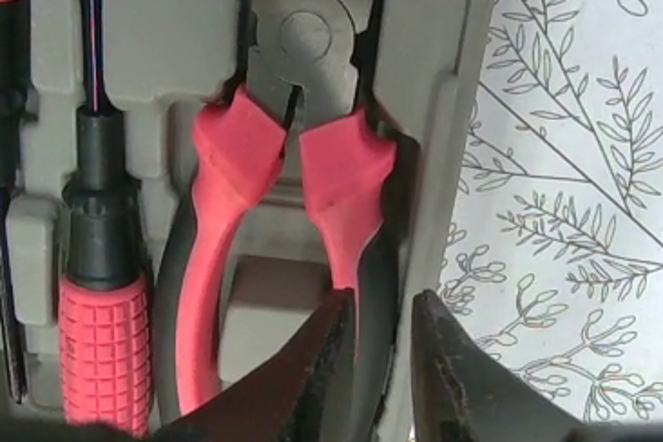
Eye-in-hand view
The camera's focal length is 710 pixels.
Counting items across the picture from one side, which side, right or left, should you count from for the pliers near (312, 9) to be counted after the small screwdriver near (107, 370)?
left
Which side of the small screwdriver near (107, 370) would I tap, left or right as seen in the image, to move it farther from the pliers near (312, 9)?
right
